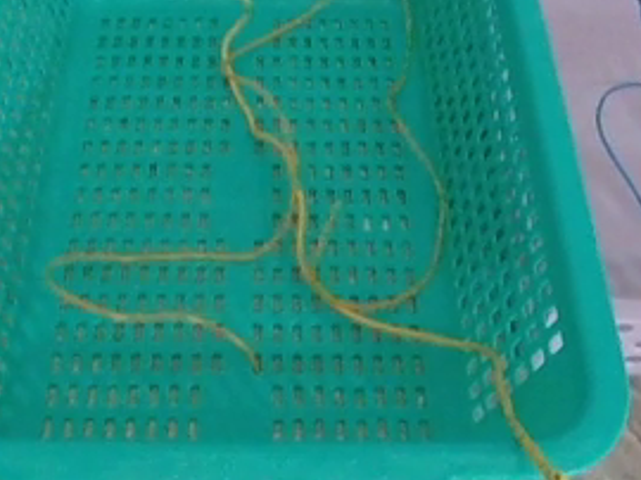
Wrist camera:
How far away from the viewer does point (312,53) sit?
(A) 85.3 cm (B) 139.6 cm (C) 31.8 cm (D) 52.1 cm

D

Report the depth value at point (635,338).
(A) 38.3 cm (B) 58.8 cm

A

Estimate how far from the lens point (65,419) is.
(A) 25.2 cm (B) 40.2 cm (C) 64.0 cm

B

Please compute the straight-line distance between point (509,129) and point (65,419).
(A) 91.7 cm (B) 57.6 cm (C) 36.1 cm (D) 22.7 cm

D

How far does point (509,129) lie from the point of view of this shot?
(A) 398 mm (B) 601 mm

A

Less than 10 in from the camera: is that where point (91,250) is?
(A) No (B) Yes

A

